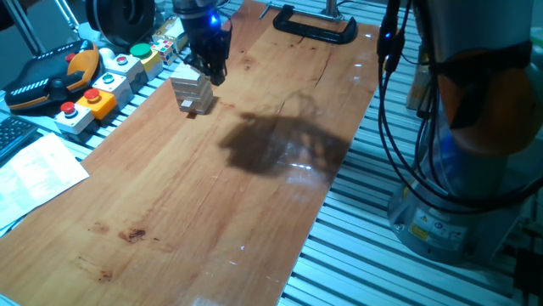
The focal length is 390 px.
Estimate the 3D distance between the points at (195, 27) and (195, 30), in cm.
0.6
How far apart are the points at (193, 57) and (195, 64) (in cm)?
1.4
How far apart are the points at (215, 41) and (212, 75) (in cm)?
7.6
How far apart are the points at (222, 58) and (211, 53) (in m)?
0.051
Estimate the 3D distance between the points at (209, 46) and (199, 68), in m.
0.048
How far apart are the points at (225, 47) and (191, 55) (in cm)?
9.2
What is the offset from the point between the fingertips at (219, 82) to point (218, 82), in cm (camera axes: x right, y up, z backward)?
0.1, -0.3, 1.8
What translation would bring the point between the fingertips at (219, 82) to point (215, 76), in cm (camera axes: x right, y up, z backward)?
-0.4, 0.8, 2.8
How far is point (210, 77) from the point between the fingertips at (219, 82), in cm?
3.0
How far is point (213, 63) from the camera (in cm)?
82.3
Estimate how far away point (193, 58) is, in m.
0.787
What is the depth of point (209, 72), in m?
0.829
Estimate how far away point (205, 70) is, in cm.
81.6
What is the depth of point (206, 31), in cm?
75.4
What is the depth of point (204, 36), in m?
0.760
